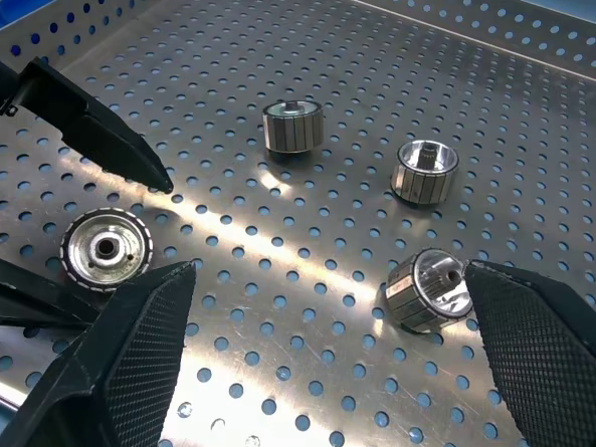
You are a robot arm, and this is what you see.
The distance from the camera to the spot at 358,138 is 29 centimetres.
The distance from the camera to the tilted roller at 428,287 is 19 centimetres.
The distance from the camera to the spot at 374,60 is 35 centimetres.
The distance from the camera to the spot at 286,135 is 24 centimetres.
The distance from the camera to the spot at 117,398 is 6 centimetres.
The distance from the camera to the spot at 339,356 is 19 centimetres.
